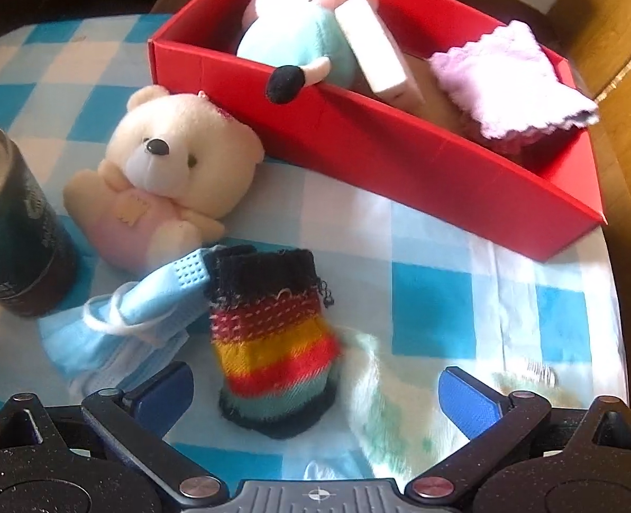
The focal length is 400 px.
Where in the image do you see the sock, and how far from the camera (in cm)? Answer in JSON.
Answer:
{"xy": [273, 339], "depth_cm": 14.9}

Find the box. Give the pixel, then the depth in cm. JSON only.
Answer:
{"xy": [373, 155], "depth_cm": 21.4}

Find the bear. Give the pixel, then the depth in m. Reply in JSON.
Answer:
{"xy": [165, 160], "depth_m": 0.164}

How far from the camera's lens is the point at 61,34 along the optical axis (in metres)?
0.258

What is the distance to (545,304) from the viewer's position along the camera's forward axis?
0.239 meters

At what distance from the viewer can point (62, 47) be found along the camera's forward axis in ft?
0.825

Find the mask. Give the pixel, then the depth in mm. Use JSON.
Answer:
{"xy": [130, 329], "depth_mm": 133}

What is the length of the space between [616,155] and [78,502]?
90.5 cm

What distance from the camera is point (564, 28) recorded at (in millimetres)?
793

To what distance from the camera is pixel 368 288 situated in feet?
0.717

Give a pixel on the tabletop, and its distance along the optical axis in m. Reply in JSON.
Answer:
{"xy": [430, 307], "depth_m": 0.221}

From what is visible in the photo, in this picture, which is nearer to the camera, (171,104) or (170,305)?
(170,305)

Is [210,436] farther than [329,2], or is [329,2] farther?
[329,2]

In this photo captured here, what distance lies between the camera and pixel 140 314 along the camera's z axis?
13.2cm

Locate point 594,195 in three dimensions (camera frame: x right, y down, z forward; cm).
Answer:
(17.5, -4.1, 20.1)

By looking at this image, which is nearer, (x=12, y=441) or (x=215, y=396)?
(x=12, y=441)

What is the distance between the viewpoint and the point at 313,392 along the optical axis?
0.160 metres

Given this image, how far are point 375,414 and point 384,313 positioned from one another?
61 mm

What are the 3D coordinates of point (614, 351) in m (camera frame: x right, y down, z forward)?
(0.233, 0.070, 0.237)

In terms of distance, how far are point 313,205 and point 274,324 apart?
0.101m

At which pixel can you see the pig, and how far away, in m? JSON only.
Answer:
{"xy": [299, 33], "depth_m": 0.190}

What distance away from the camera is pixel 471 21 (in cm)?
27.3

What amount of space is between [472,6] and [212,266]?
1183mm
